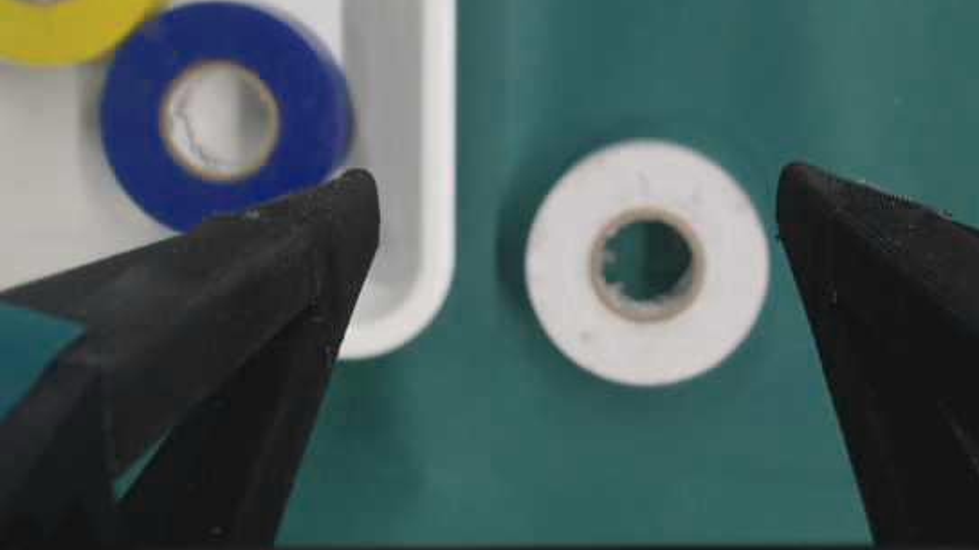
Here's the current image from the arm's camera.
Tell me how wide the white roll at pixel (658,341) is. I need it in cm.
It measures about 7.7 centimetres.
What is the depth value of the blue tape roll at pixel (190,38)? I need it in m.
Around 0.350 metres.
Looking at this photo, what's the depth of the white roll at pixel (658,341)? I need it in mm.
The white roll at pixel (658,341) sits about 361 millimetres away.
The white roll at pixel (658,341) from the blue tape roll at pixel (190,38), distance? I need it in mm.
About 173 millimetres, straight-line.
